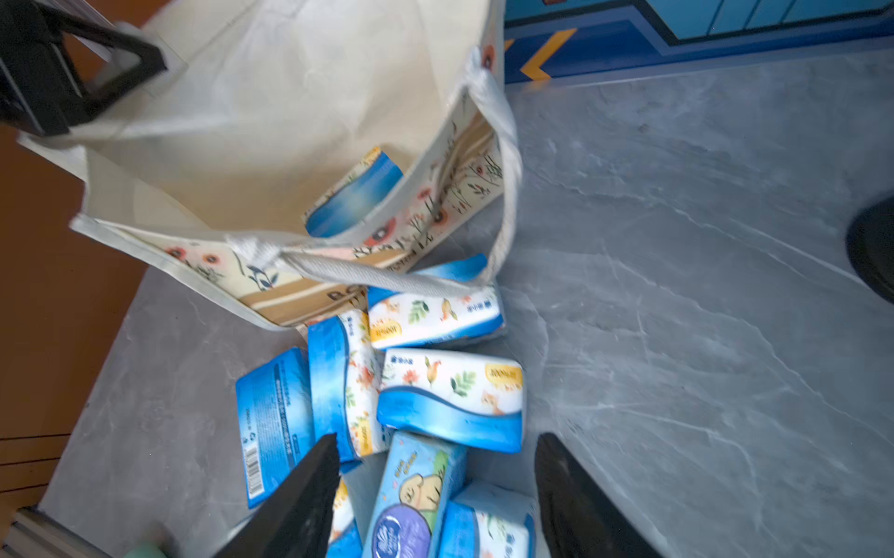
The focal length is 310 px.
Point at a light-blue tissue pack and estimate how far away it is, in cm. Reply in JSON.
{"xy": [423, 477], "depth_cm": 25.0}
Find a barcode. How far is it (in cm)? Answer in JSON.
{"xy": [253, 463], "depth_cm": 32.9}
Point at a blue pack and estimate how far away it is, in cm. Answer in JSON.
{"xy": [274, 388], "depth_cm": 35.3}
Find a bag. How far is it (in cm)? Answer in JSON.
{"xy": [296, 84], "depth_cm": 33.4}
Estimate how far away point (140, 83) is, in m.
0.246
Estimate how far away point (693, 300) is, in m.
0.326
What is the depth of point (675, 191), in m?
0.367
